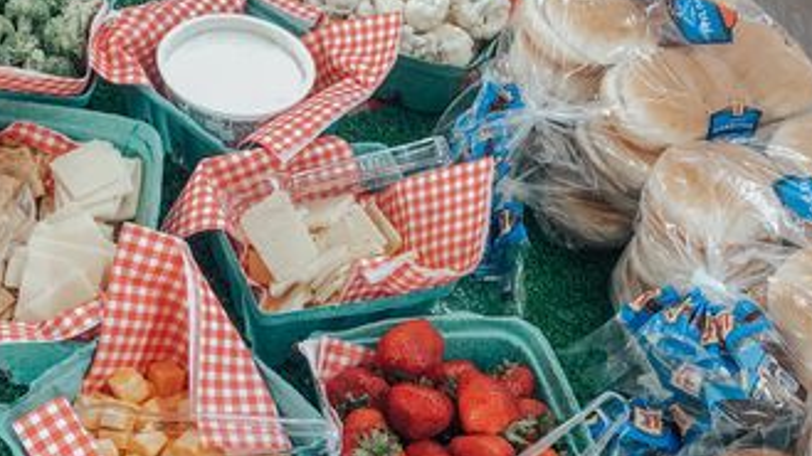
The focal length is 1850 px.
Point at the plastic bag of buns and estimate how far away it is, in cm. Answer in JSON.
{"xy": [640, 82], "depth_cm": 114.8}
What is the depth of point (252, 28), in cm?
124.2
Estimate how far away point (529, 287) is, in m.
1.207
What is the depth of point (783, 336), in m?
1.029
